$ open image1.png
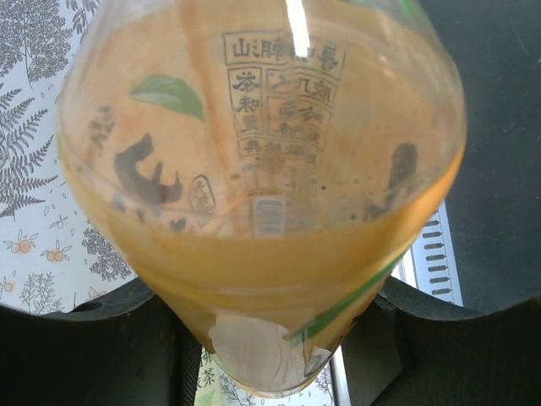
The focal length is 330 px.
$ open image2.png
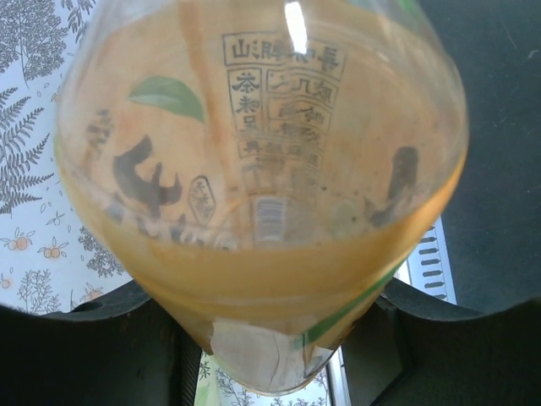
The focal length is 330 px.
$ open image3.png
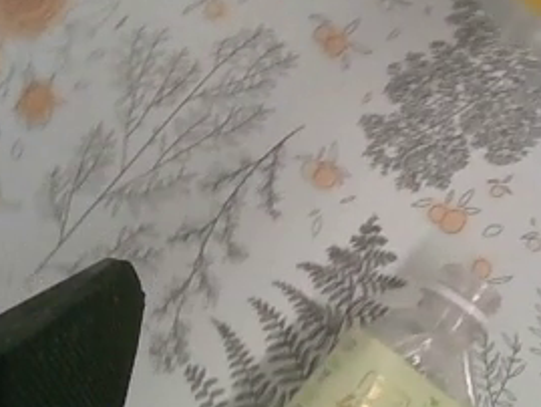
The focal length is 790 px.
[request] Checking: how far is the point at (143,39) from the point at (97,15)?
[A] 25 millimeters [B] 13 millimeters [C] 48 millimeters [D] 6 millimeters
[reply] A
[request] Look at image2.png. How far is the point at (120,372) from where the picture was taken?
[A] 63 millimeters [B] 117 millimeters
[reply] A
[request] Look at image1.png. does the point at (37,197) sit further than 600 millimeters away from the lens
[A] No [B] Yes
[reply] A
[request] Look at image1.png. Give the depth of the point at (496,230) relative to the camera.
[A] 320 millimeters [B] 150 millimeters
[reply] A
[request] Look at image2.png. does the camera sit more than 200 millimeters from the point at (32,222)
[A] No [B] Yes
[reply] B
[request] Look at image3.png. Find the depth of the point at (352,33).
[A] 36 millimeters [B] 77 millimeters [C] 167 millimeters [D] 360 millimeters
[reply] D
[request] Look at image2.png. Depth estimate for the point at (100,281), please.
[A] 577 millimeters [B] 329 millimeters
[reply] B
